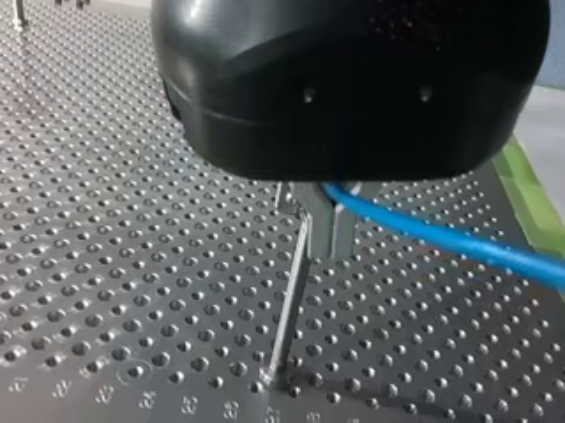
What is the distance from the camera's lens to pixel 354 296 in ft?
1.10

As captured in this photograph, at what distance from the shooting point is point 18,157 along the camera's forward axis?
0.41 meters

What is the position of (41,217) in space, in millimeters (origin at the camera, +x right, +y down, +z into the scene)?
(-159, 4, 357)

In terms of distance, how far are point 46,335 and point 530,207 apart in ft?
1.31

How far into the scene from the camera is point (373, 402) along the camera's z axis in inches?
10.76

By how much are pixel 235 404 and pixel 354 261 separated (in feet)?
0.47

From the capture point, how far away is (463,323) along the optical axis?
13.05 inches

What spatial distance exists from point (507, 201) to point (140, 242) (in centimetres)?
31.8

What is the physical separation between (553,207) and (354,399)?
1.016 feet

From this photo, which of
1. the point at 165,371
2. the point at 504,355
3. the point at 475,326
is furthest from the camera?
the point at 475,326

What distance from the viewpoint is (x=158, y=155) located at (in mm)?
451

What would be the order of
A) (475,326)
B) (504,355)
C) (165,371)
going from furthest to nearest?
1. (475,326)
2. (504,355)
3. (165,371)

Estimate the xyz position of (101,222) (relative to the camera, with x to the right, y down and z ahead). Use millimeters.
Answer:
(-121, 8, 361)

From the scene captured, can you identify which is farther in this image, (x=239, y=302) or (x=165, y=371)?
(x=239, y=302)

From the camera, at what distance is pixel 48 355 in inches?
10.49

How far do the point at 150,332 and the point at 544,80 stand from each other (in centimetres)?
82.1

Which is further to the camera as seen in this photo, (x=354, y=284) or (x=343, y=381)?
(x=354, y=284)

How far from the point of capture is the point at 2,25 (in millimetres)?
647

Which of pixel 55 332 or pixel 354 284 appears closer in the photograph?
pixel 55 332

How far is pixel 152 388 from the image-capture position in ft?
0.85

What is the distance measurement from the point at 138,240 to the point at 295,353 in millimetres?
132

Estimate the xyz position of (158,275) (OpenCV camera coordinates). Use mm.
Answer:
(-76, 39, 327)

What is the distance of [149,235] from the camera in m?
0.36
